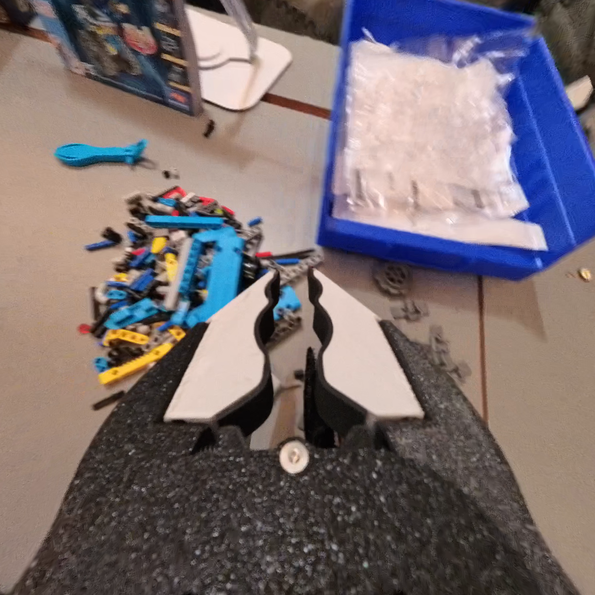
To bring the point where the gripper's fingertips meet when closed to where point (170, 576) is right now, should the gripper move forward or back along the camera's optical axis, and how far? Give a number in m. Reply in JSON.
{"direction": "back", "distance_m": 0.115}

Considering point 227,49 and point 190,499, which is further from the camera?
point 227,49

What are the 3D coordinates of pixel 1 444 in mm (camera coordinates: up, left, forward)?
(-104, 210, 177)

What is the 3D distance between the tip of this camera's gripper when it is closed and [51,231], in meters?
0.254

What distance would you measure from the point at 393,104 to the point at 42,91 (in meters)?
0.409

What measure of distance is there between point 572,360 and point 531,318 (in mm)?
52

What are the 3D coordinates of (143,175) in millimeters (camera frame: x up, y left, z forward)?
(134, 169, 274)

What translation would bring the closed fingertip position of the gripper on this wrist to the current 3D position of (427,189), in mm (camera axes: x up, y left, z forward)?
(92, -129, 94)

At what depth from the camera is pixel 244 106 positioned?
0.325 m

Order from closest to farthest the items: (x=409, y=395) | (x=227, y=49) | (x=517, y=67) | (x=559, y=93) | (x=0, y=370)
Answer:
(x=409, y=395) → (x=0, y=370) → (x=559, y=93) → (x=517, y=67) → (x=227, y=49)

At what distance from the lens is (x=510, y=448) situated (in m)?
0.213

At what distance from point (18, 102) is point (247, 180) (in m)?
0.284

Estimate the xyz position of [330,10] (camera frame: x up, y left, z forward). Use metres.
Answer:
(1.970, -0.229, 1.714)

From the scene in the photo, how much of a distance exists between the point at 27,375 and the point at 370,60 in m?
0.408

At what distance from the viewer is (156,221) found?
0.236 m

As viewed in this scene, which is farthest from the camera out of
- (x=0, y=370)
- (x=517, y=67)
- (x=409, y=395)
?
(x=517, y=67)

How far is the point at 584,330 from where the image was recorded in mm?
262

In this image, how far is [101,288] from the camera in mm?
217

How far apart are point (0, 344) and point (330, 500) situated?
28.8cm

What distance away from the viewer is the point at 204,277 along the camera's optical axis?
21.6cm

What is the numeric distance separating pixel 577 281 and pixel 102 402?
48.7 cm

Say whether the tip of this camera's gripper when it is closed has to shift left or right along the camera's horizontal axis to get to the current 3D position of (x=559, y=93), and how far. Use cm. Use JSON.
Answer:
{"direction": "right", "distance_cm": 24.5}

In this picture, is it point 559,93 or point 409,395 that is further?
point 559,93

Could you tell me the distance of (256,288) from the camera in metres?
0.114

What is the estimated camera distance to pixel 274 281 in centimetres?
12.2

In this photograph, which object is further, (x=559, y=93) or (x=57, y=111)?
(x=57, y=111)

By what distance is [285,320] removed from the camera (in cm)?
22.6
